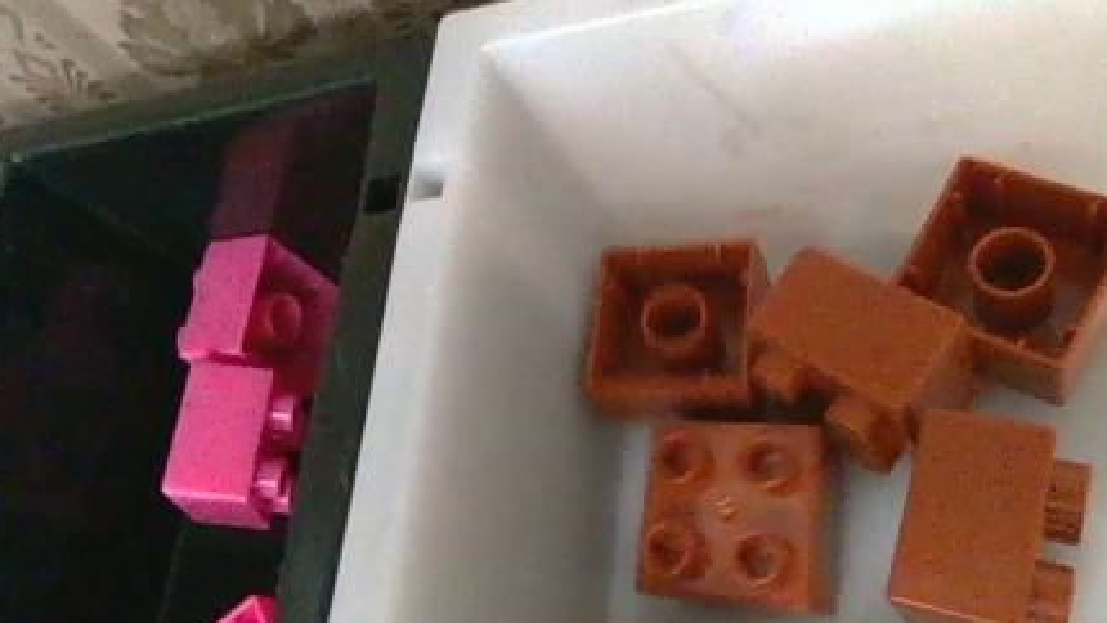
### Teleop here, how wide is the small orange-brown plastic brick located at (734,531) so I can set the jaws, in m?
about 0.03 metres

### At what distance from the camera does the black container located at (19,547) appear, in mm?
about 218 millimetres

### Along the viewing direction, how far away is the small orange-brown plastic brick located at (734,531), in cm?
about 18 centimetres

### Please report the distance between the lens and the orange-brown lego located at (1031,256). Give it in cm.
about 17 centimetres

